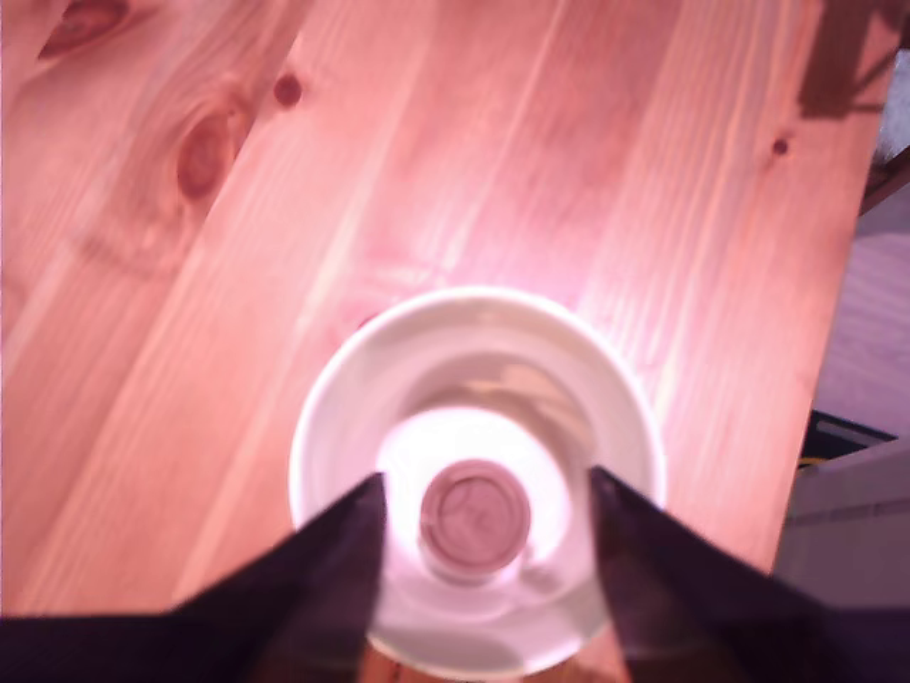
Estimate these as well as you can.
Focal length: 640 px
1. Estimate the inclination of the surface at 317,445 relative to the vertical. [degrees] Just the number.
5
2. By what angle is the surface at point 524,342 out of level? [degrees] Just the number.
80
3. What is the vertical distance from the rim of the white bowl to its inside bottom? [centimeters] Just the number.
7.8
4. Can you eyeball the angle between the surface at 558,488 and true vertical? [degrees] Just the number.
89
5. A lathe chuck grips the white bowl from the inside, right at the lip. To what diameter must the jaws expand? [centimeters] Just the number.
7.6
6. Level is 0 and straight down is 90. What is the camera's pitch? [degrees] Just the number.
77
